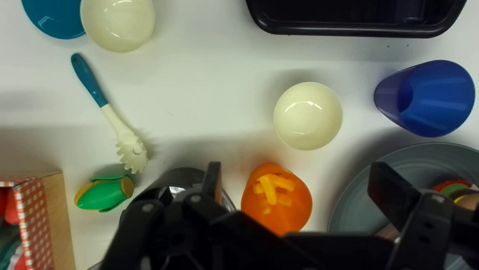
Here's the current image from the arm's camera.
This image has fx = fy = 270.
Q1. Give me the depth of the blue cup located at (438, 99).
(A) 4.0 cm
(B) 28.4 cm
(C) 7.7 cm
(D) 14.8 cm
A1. (B) 28.4 cm

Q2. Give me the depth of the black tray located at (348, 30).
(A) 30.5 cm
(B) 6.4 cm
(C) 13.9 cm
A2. (A) 30.5 cm

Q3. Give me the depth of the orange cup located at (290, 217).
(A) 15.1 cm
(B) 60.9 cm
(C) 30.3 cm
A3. (C) 30.3 cm

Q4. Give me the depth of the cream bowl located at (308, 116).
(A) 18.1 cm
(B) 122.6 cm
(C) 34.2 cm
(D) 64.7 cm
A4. (C) 34.2 cm

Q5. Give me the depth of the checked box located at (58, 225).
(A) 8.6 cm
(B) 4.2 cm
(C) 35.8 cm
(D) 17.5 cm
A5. (C) 35.8 cm

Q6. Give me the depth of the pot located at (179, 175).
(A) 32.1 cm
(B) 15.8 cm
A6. (A) 32.1 cm

